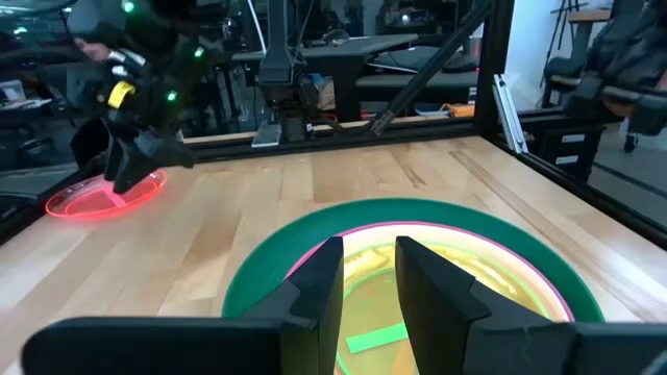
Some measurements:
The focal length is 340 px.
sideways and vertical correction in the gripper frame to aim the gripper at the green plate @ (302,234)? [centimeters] left: 4.2cm, then down: 9.2cm
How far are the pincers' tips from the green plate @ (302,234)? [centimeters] 21.2cm
